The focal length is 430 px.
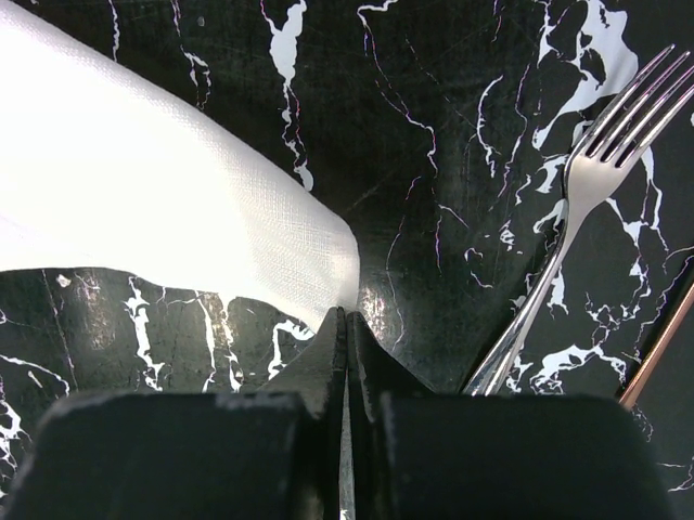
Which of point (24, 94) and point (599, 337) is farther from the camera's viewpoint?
point (599, 337)

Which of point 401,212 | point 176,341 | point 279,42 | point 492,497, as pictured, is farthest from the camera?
point 176,341

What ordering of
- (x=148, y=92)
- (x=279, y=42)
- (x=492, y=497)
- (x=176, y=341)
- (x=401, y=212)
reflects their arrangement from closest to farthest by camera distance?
(x=492, y=497) → (x=148, y=92) → (x=279, y=42) → (x=401, y=212) → (x=176, y=341)

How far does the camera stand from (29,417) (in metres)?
0.236

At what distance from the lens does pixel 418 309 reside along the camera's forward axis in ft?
0.677

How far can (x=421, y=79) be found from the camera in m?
0.171

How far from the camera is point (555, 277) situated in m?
0.199

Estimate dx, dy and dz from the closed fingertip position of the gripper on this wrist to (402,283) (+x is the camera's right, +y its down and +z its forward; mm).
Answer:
(26, -11, 53)

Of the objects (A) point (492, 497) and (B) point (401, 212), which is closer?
(A) point (492, 497)

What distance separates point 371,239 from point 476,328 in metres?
0.069

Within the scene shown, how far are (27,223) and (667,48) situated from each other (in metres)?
0.274

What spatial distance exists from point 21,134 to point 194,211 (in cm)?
7.1

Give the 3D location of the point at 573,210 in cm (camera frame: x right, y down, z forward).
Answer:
(9.8, -2.4, 18.6)

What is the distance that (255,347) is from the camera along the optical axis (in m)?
0.216

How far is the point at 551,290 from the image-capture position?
0.661ft

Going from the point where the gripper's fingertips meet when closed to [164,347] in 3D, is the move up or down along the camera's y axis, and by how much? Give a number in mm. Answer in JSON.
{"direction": "down", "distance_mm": 23}

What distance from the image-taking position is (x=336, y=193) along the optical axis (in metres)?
0.188

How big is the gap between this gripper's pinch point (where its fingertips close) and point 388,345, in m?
0.071

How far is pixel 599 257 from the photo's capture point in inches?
7.68

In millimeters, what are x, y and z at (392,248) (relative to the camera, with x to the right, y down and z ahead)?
(19, -7, 196)

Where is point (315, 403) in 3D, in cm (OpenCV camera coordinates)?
(-0.6, 2.4, 7.2)

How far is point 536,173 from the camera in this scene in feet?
0.599

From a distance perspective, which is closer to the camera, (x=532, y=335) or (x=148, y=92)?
(x=148, y=92)

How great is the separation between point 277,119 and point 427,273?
0.315 ft

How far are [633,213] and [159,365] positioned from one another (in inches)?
9.49

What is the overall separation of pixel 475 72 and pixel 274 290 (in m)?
0.118

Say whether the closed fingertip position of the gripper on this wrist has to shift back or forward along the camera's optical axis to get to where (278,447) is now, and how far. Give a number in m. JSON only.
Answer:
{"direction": "back", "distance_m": 0.111}
